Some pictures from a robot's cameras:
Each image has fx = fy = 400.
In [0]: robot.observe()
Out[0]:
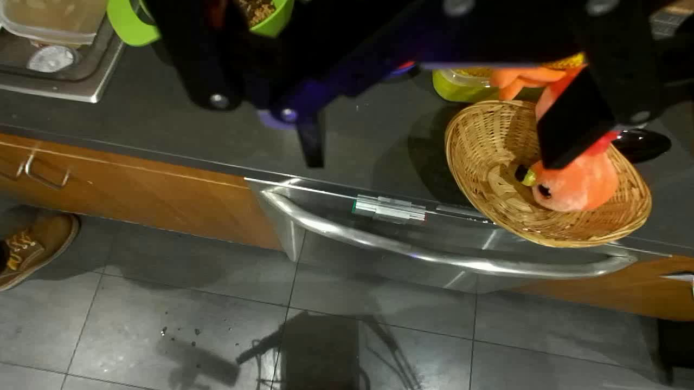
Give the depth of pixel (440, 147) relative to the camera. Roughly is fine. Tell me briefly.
0.5 m from the camera.
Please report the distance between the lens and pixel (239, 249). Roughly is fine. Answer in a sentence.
The camera is 1.3 m from pixel (239, 249).
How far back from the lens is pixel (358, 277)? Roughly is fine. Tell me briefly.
1.3 m, roughly.
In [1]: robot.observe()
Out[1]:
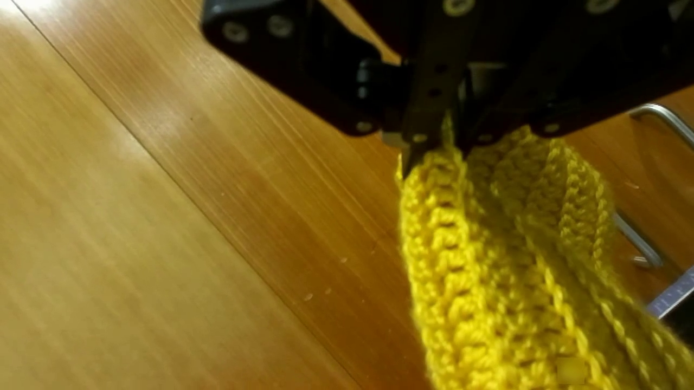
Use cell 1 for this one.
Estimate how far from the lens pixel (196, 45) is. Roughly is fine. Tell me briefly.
0.3 m.
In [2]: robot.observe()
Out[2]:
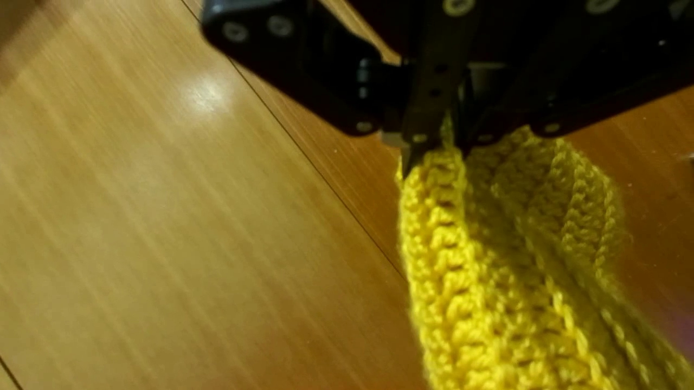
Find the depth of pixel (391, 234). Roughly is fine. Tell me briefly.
Roughly 0.3 m from the viewpoint.
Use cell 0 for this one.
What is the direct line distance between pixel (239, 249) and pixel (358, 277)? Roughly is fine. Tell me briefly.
approx 0.4 m
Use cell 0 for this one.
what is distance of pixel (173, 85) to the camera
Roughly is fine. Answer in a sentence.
I'd estimate 0.5 m.
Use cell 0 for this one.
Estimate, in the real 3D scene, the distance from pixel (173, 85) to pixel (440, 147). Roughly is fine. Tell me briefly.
0.4 m or so.
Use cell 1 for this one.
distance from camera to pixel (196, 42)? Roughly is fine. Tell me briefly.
Maybe 0.3 m.
